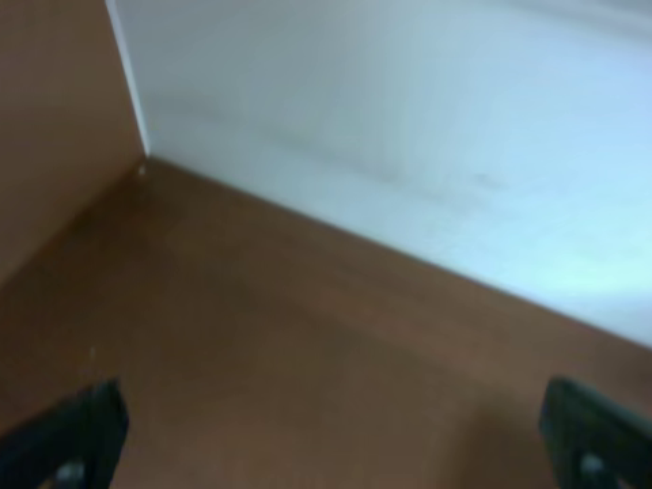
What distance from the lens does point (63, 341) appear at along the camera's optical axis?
53.6cm

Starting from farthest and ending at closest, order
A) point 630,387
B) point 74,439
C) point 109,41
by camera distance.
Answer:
point 109,41, point 630,387, point 74,439

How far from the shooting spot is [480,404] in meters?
0.522

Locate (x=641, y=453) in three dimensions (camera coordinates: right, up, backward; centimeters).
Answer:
(4.7, -3.1, -6.4)

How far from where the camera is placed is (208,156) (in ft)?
2.313

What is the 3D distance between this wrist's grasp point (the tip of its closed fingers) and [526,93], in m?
0.436

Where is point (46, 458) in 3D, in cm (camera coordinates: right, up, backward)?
(-4.5, -3.4, -7.1)

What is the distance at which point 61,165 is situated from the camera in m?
0.610

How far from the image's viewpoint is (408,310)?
60.0 cm

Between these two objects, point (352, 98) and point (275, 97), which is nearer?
point (352, 98)

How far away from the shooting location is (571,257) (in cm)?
54.6

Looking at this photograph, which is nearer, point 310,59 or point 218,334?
point 310,59

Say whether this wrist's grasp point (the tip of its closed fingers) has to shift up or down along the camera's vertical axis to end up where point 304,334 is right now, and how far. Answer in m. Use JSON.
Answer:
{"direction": "down", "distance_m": 0.082}

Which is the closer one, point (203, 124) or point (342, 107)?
point (342, 107)

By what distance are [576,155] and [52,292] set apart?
0.651 meters

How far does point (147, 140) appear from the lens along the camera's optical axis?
0.740 meters

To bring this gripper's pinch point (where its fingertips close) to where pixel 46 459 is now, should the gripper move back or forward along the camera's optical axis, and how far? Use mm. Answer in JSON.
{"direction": "back", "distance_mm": 24}

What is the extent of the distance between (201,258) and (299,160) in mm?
196

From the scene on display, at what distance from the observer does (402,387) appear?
52.9cm

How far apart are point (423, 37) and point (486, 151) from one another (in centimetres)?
14.5

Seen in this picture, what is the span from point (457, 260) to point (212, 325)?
35.0cm

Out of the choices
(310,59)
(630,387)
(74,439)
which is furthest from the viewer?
(630,387)

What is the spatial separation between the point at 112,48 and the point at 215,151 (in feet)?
0.634

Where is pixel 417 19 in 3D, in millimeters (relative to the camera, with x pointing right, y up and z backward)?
(91, 223, -434)

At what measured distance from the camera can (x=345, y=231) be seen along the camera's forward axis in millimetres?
684

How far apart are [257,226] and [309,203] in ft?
0.284

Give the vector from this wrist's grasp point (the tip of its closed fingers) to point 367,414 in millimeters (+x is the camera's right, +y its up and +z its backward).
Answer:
(46, -163, -411)
